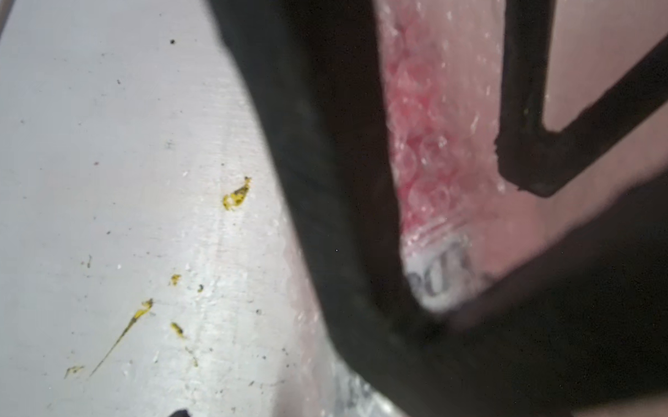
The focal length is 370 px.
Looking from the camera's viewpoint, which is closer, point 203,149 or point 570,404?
point 570,404

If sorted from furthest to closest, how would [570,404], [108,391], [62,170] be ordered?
[62,170]
[108,391]
[570,404]

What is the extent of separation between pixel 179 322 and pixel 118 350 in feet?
0.074

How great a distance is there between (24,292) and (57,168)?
1.82 inches

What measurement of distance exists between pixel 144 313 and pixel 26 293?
45mm

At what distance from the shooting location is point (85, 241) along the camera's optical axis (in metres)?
0.153

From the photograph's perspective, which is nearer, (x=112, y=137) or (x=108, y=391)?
(x=108, y=391)

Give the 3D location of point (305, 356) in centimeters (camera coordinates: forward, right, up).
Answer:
(13.4, -1.0, -5.0)

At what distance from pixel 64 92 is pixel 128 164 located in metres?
0.044

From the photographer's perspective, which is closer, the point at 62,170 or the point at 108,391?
the point at 108,391

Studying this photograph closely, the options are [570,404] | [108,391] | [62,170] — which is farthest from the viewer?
[62,170]

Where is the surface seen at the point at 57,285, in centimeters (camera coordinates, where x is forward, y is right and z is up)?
(15.0, -10.2, -2.7)

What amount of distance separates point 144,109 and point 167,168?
0.027 meters

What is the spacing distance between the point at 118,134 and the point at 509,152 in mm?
151

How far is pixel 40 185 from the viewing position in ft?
0.527

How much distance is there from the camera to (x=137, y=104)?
165 millimetres

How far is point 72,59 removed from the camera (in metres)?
0.174

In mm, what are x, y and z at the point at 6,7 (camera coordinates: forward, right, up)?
(184, -145, 83)

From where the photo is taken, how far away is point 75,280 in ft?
0.491

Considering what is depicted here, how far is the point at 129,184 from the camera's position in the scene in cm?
15.7

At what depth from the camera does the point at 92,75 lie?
0.171 meters

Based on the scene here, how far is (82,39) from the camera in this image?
0.176m

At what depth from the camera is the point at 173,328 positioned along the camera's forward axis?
0.141 meters
